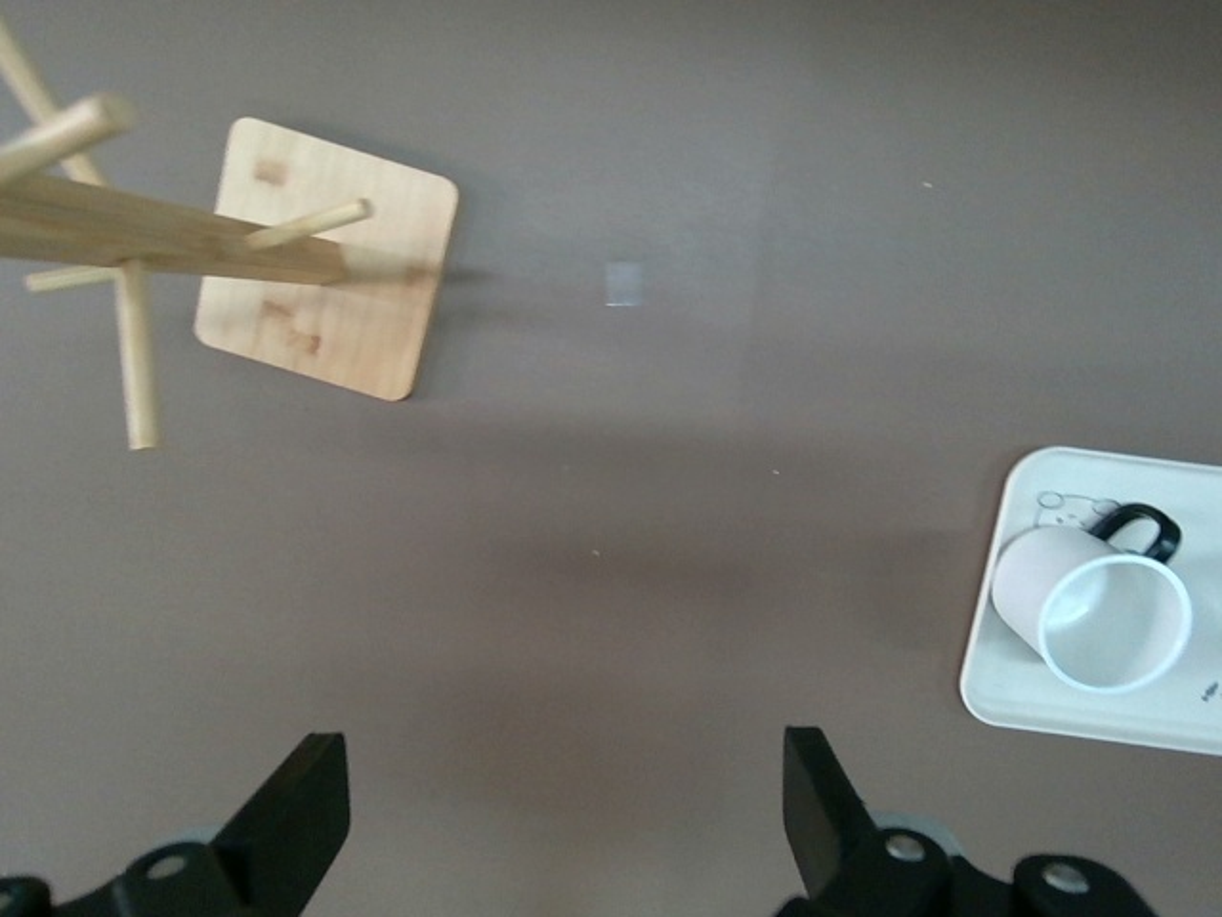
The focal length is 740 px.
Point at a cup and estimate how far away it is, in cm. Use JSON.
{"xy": [1100, 610], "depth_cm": 54.5}
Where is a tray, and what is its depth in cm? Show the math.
Location: (1058, 486)
Opposite edges: (1088, 736), (1124, 455)
Apparent size = sqrt((1124 - 1088)^2 + (736 - 455)^2) = 283 px
Physical size: about 22.0 cm
Distance = focal length * physical size / apparent size = 740 * 22.0 / 283 = 57.5 cm
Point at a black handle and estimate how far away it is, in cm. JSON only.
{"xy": [1127, 514], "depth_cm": 51.2}
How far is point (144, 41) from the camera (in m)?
0.499
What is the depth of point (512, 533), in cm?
55.9
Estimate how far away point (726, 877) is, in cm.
61.1
